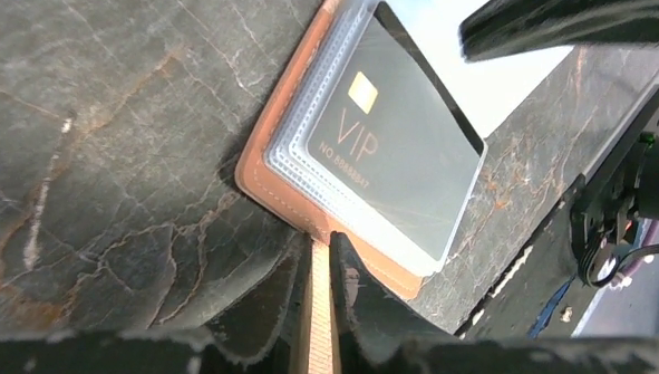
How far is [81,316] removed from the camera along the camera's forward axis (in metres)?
0.112

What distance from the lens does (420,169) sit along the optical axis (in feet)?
0.556

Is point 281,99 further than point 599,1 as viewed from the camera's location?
Yes

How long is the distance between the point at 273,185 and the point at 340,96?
3.2 cm

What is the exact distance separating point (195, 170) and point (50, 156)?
34 mm

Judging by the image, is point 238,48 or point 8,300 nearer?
point 8,300

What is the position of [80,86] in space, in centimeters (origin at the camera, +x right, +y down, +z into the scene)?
(-5.4, -2.2, 10.3)

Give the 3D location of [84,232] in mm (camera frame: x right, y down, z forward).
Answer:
(-56, 10, 109)

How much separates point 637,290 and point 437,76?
426 millimetres

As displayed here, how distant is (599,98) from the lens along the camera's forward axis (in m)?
0.318

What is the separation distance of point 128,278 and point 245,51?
66mm

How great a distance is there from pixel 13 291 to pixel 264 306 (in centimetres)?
5.7

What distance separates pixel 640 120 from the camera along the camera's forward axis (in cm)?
37.7

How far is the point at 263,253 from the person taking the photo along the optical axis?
0.146 m

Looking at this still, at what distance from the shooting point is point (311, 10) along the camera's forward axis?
0.141 metres

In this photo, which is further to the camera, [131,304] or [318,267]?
[318,267]

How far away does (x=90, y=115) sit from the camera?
105 millimetres

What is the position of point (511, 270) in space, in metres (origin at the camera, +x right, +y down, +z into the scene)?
(0.101, 0.047, 0.270)

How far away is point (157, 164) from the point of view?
11.8 cm

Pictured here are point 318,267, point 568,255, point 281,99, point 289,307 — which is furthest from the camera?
point 568,255

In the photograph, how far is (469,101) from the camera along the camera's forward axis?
194 millimetres

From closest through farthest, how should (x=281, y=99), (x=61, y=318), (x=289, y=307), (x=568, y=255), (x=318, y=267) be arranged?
(x=289, y=307)
(x=61, y=318)
(x=281, y=99)
(x=318, y=267)
(x=568, y=255)

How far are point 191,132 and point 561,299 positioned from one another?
29.1 centimetres
